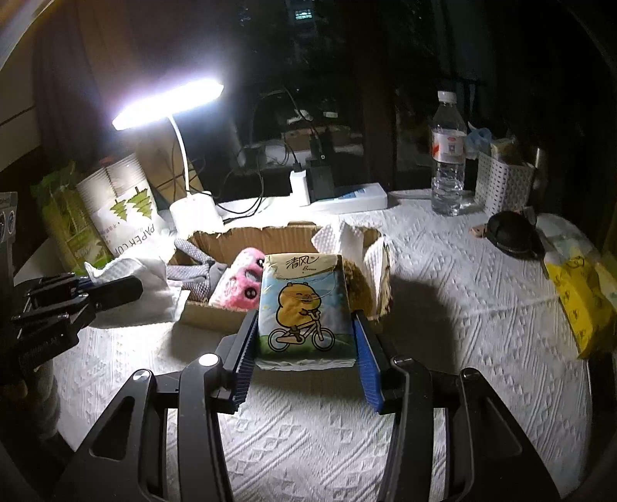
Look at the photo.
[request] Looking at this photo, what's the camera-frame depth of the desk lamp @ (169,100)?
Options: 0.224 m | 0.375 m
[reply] 0.224 m
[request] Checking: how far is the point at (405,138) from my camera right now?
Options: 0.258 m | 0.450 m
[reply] 0.450 m
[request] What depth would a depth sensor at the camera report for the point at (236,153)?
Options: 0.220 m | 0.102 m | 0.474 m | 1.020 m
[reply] 0.474 m
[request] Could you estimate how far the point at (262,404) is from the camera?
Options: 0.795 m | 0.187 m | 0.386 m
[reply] 0.187 m
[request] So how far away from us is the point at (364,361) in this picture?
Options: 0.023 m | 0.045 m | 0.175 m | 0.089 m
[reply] 0.089 m
